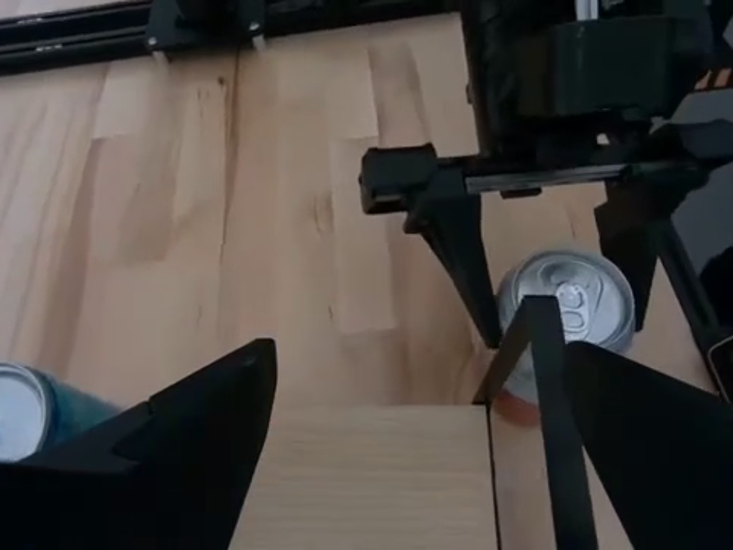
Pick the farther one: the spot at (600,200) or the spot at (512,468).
the spot at (600,200)
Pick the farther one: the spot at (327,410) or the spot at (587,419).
the spot at (327,410)
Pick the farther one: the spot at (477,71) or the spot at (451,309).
the spot at (451,309)
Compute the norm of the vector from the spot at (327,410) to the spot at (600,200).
271 millimeters
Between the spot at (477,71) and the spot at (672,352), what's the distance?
231 millimeters
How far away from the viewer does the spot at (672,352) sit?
326 millimeters
